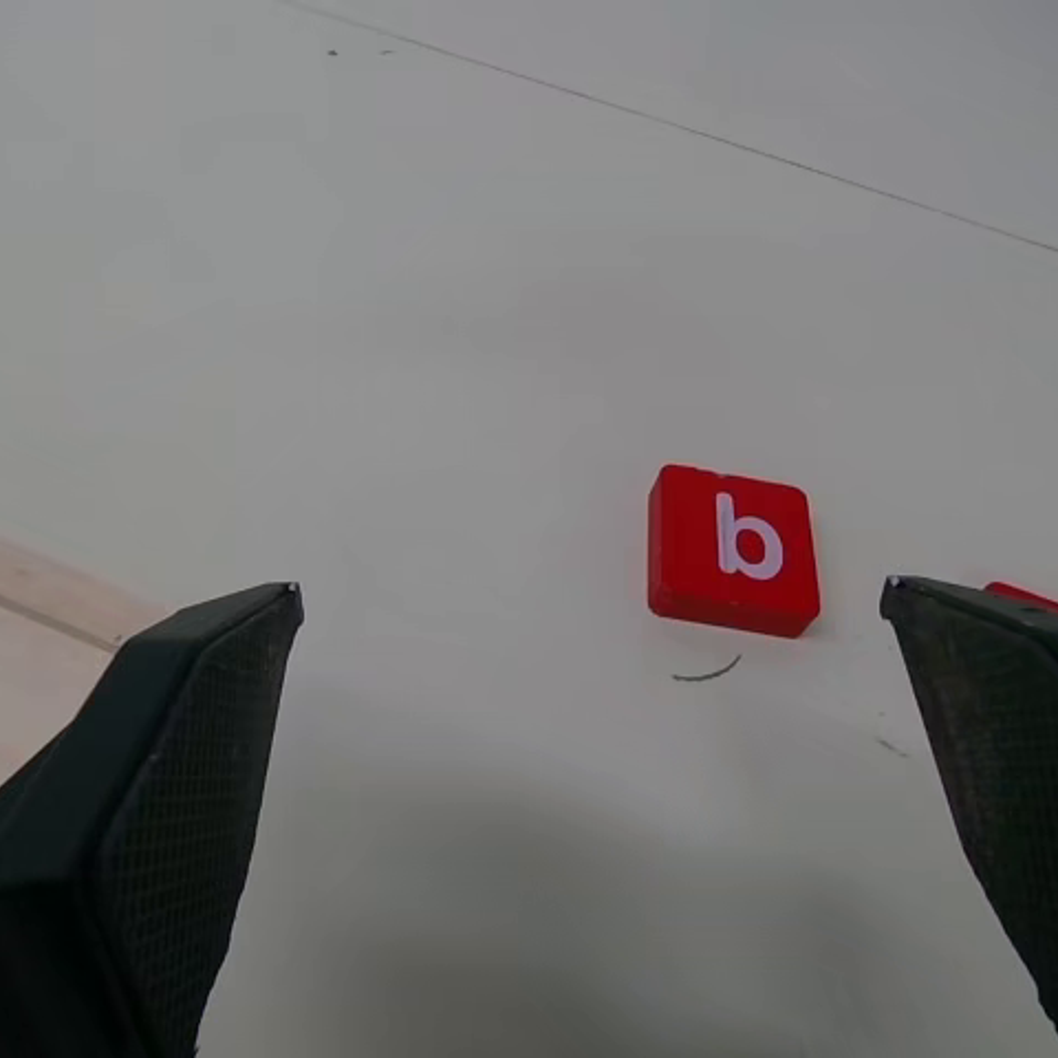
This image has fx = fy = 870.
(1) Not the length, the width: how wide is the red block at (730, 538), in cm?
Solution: The red block at (730, 538): about 3.6 cm.
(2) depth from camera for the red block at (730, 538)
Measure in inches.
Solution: The depth is 7.3 in.
